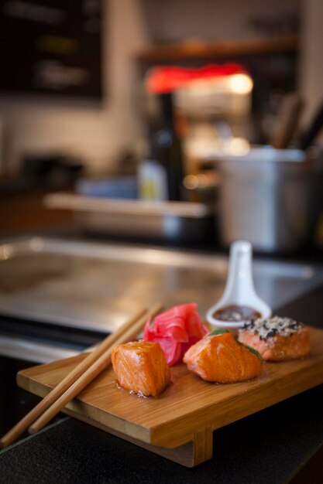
Query: Looking at the picture, what's the actual width of the kitchen utensil at (x=238, y=287)? A rough figure will do. Tell me briefly.
Result: The physical width of the kitchen utensil at (x=238, y=287) comes out to 41 millimetres.
Query: How much does the seared salmon piece at (x=223, y=359) measure along its longest side? A rough figure will do. Tell me briefly.
Result: Measured end to end, the seared salmon piece at (x=223, y=359) is approximately 56 millimetres.
Query: How wide does the hand have to open to take the wooden chopstick at (x=91, y=372)? A rough figure will do. Tell me briefly.
Result: Measured across, the wooden chopstick at (x=91, y=372) comes to 7 millimetres.
Query: distance from camera to the kitchen utensil at (x=238, y=287)? A rough figure will do. Tell me briefly.
Result: The distance between the lens and the kitchen utensil at (x=238, y=287) is 848 millimetres.
